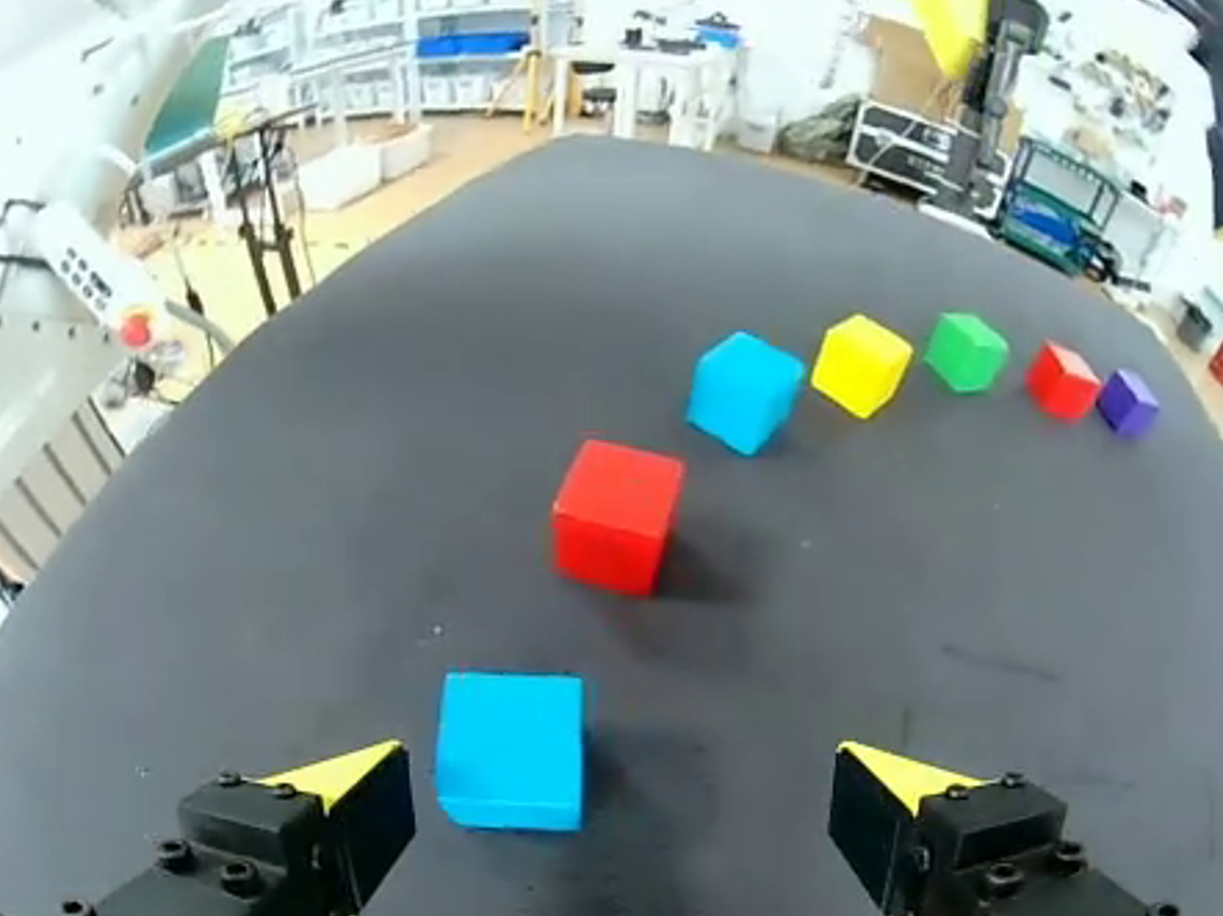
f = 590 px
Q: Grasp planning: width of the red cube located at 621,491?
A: 0.030 meters
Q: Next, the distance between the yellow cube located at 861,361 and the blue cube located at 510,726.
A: 0.198 meters
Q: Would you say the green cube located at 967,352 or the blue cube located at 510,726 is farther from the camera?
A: The green cube
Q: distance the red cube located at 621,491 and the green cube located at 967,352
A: 0.209 meters
